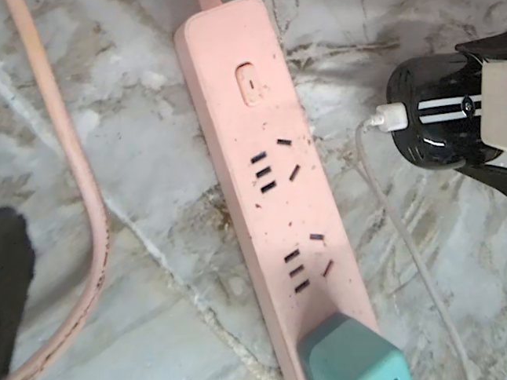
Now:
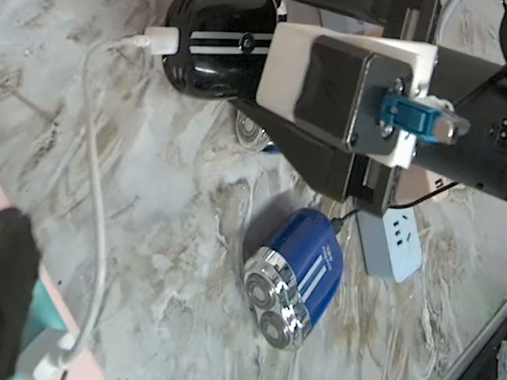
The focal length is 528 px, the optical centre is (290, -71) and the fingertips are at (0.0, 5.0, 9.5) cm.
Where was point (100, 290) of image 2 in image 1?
[418, 379]
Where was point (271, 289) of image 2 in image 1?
out of view
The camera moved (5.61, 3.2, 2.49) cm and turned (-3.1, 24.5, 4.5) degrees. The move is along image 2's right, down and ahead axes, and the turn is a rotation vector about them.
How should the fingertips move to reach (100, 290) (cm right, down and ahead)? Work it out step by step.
Match in image 1: (418, 379)
Lens distortion: small
Corrected for the turn = (418, 379) rotated by (3.1, -24.5, -4.5) degrees = (220, 321)
Parallax in x = 220 − 100 = 120 px
Pixels from centre = 220 − 290 = -70 px
Depth = (focal length × move right − pixels from centre × move ahead) / parallax = (528 × 5.61 − (-70) × 2.49) / 120 = (2962.08 − (-174.3)) / 120 = 3136.38 / 120 = 26.1 cm
Right of the camera ≈ -9.4 cm
Down from the camera ≈ 16.6 cm
Offset = (right, down, depth) − fingertips = (-9.4, 16.6, 26.1) − (0.0, 5.0, 9.5) = (-9.4, 11.6, 16.6) cm
Between the fingers? no
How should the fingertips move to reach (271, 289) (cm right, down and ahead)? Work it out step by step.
Match in image 1: out of view, so can't triangulate
Depth by eye ≈ 30.9 cm
Right of the camera ≈ -1.1 cm
Down from the camera ≈ 19.6 cm
Offset = (right, down, depth) − fingertips = (-1.1, 19.6, 30.9) − (0.0, 5.0, 9.5) = (-1.1, 14.6, 21.4) cm
Between the fingers? no
